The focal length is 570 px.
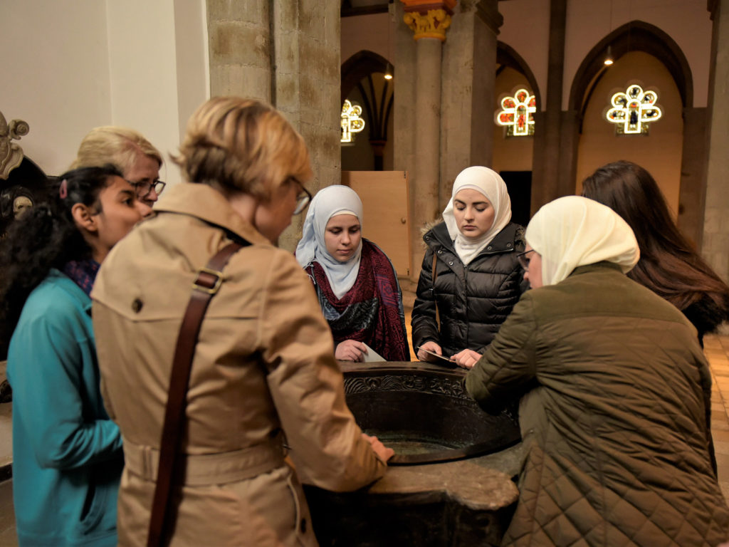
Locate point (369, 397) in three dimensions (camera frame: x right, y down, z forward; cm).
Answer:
(2, 53, 239)

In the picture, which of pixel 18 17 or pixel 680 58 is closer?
pixel 18 17

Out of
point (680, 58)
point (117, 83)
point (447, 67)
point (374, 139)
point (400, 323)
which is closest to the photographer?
point (400, 323)

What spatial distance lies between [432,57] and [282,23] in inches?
192

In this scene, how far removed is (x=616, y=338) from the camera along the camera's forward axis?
140cm

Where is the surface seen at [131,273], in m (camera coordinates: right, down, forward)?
(-0.43, 0.00, 1.04)

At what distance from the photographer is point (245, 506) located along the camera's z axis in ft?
3.50

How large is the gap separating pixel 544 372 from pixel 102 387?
106 cm

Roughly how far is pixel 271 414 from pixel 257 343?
20 centimetres

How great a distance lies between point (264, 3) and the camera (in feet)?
12.5

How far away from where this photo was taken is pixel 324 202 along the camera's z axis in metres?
2.68

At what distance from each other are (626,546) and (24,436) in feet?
5.00

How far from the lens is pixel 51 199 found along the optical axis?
59.9 inches

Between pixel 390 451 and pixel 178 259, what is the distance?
2.61ft

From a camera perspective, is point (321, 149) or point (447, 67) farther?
point (447, 67)

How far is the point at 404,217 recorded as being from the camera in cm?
441

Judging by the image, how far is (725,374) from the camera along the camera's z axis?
225 inches

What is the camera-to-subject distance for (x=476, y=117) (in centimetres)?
845

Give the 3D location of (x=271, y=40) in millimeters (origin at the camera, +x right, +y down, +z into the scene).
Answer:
(-649, -1630, 3951)

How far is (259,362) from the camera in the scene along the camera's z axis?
104cm

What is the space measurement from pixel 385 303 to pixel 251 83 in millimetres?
1969

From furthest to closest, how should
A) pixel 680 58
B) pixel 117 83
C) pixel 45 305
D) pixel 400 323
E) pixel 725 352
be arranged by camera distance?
pixel 680 58 > pixel 725 352 > pixel 117 83 > pixel 400 323 > pixel 45 305

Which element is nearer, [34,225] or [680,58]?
[34,225]
